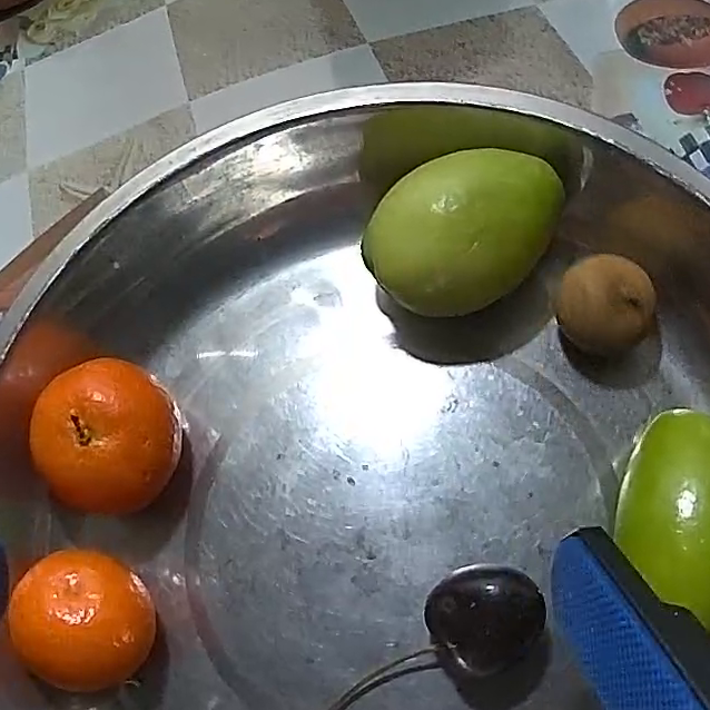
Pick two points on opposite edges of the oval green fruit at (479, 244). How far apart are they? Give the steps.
Actual size ~ 3.9 cm
Opposite edges: (420, 165), (513, 289)
Size in pixels = sqrt((513 - 420)**2 + (289 - 165)**2) = 155 px
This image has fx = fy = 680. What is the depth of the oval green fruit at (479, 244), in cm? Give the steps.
Distance from the camera = focal length * actual size / size in pixels = 680 * 3.9 / 155 = 17.1 cm
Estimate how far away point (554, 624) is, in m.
0.149
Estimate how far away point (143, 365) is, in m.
0.195
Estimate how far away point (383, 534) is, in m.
0.168
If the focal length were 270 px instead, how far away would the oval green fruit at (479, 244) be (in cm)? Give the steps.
Distance from the camera = focal length * actual size / size in pixels = 270 * 3.9 / 155 = 6.8 cm
